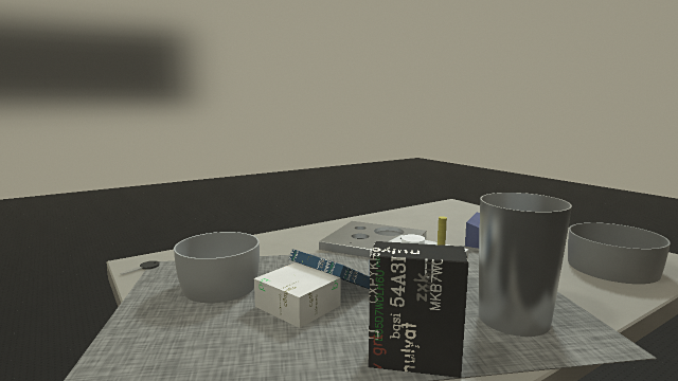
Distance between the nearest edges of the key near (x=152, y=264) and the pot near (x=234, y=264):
78 mm
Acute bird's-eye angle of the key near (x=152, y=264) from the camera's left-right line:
68°
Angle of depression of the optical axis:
12°
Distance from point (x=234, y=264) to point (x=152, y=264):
187 mm
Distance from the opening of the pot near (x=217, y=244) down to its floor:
53 mm
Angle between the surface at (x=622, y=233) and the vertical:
2°
